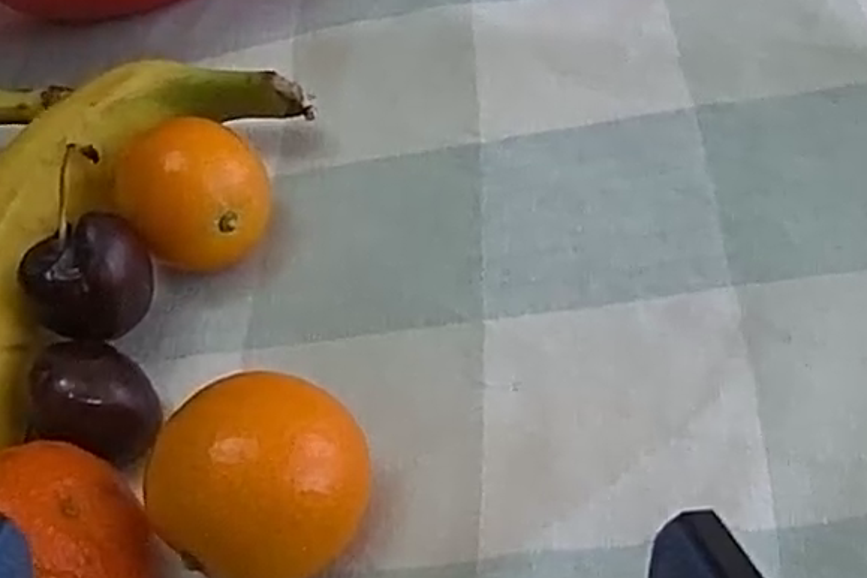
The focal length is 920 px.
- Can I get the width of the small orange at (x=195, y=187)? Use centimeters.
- 3.2 centimeters.
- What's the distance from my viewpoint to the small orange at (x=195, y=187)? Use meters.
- 0.202 meters.
